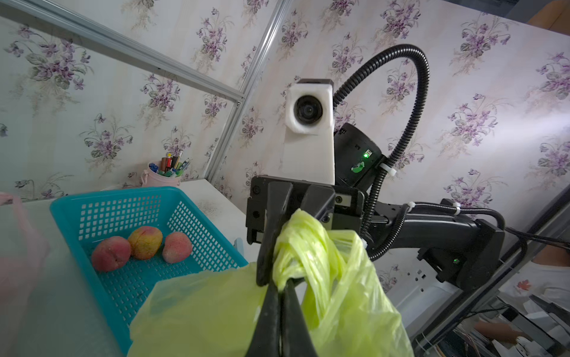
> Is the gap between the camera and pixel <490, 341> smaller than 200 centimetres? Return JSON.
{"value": true}
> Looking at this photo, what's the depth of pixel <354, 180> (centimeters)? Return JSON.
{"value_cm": 22.6}
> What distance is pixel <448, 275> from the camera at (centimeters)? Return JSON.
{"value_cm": 34.6}
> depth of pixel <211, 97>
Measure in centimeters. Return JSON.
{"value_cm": 76.0}
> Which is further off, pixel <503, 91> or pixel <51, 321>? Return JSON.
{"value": "pixel <503, 91>"}
